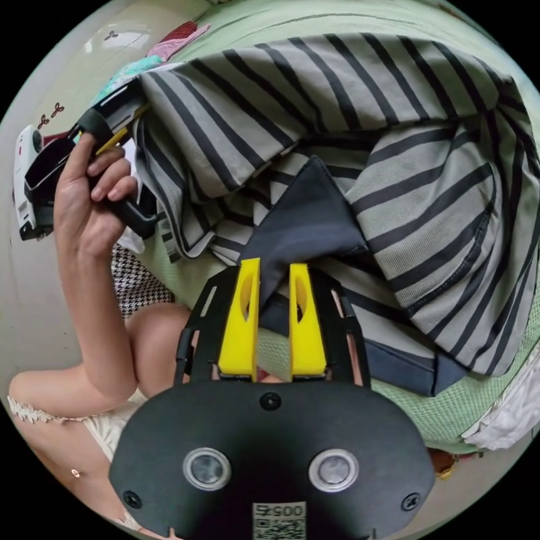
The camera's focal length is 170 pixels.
**Question:** Give me the range from the camera to the surface at (223, 218). Round it.
**Answer:** 21 cm

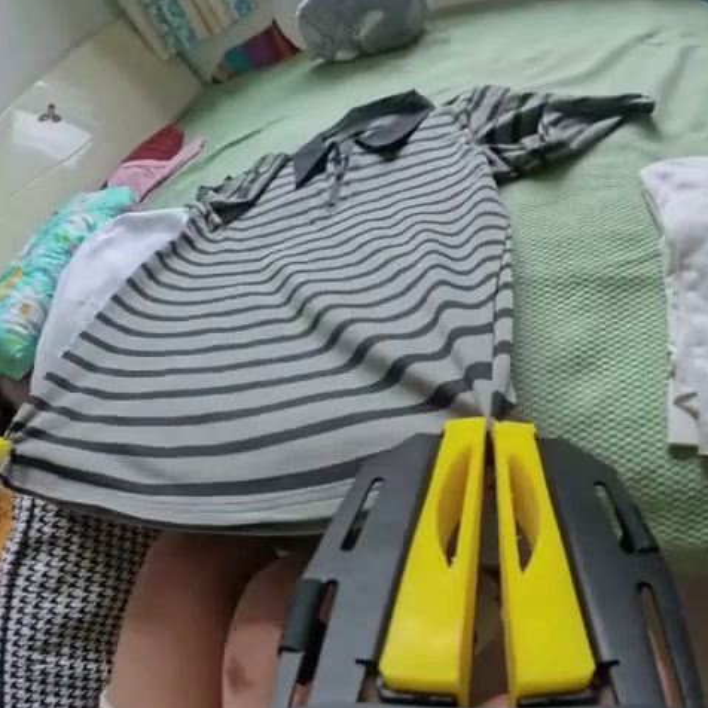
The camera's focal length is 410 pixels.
**Question:** Give me the range from the camera to the surface at (695, 89). Round it.
**Answer:** 49 cm

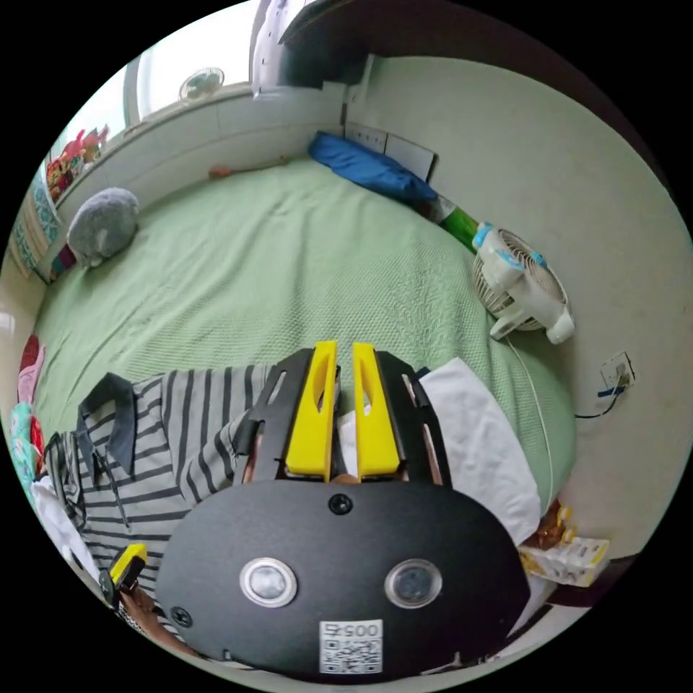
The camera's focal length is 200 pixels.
**Question:** Give me the range from the camera to the surface at (343, 491). Round it.
**Answer:** 5 cm

